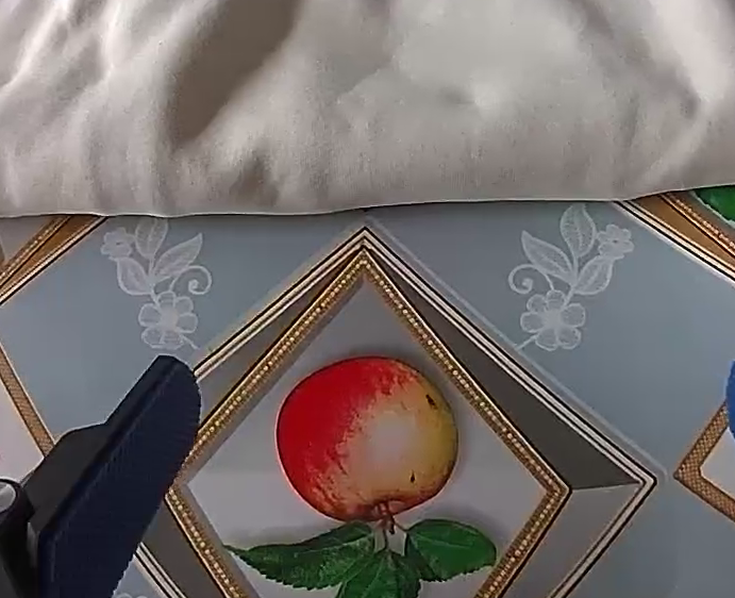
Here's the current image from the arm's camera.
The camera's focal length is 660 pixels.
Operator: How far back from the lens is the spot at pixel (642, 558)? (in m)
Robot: 0.180
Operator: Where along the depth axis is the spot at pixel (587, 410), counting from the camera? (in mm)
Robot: 203
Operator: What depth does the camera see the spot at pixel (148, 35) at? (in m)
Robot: 0.238
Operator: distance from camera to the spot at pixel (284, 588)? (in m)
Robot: 0.185
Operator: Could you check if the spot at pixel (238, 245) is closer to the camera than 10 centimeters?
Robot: No.
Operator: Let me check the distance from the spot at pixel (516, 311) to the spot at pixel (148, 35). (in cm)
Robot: 17.8
